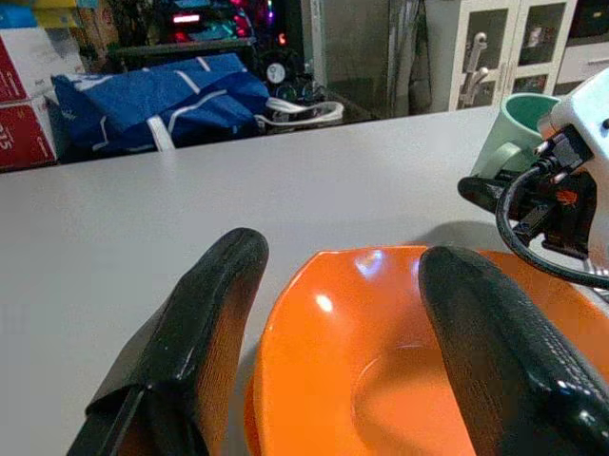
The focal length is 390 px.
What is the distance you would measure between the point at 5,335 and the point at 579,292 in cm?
40.3

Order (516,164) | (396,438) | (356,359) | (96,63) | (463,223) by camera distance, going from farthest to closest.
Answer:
(96,63)
(463,223)
(516,164)
(356,359)
(396,438)

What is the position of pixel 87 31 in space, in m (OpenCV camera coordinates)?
(-0.555, -0.486, 0.954)

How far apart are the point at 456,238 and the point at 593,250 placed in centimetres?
17.0

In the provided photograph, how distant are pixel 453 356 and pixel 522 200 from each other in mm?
190

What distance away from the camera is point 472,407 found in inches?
3.08

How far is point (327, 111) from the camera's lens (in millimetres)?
830

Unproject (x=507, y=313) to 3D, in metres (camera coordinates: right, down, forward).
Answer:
(0.034, 0.015, 0.067)

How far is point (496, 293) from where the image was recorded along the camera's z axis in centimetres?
7.2

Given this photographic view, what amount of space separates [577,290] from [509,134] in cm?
13.0

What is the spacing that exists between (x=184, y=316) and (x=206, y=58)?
831mm

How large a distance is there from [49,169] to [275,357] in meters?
0.61

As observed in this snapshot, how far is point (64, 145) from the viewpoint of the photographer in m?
0.71

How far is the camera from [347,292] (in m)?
0.26

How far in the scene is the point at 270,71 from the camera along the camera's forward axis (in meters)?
0.98

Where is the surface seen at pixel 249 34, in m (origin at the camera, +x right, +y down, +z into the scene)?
(-0.181, -0.573, 1.148)

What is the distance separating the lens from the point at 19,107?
631 millimetres

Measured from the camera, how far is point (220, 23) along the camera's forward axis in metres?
1.15

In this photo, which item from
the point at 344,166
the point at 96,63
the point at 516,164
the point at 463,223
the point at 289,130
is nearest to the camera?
the point at 516,164

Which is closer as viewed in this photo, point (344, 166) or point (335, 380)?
point (335, 380)

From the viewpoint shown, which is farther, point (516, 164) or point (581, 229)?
point (516, 164)

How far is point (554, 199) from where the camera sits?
22.9 cm

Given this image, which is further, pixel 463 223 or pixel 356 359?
pixel 463 223
